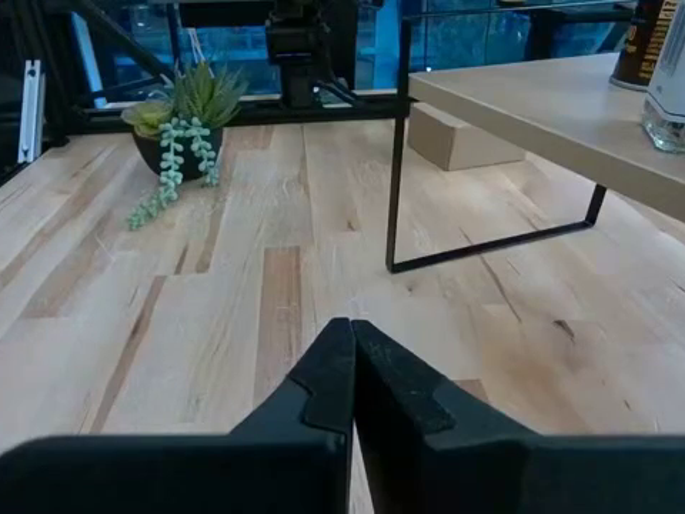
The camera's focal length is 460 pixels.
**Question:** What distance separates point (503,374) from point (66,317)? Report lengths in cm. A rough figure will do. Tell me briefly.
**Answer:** 30 cm

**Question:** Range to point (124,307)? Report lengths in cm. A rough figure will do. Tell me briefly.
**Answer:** The camera is 33 cm from point (124,307).

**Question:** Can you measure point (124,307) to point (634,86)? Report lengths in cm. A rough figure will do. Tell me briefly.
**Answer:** It's about 38 cm.

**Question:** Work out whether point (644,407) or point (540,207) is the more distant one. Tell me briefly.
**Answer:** The more distant is point (540,207).

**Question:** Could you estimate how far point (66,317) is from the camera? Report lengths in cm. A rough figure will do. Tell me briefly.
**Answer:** Approximately 32 cm.

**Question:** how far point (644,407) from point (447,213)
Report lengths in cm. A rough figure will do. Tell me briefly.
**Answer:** That's roughly 24 cm.

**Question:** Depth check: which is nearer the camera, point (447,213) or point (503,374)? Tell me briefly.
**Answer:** Point (503,374) is closer.

